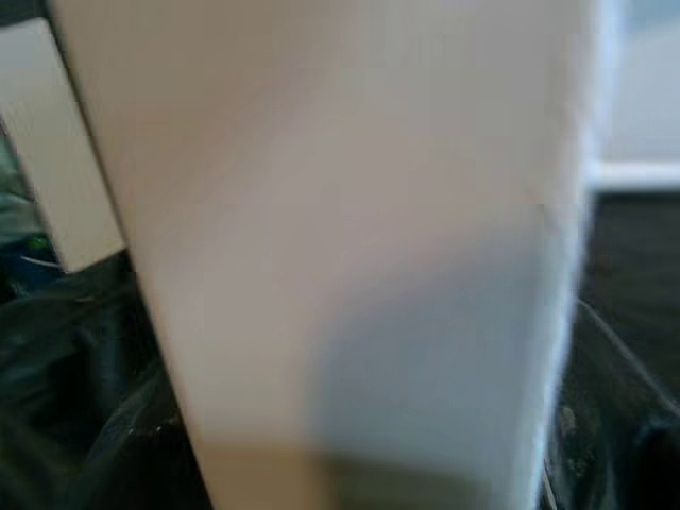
What distance is the spot at (x=572, y=462) from the camera at? Answer: 6.3 cm
Checking: how far is the spot at (x=538, y=476) from the spot at (x=463, y=494)? Answer: 1.2 cm
Let me know the depth of the spot at (x=538, y=476). Answer: 6.4 cm
Please determine how far apart the spot at (x=253, y=485) and the spot at (x=183, y=419) are. Answer: 1.4 cm
dist the spot at (x=618, y=407) to the spot at (x=613, y=357)? Answer: 0.7 cm
Tell me the distance from the camera to the spot at (x=618, y=407). Answer: 6.0 cm
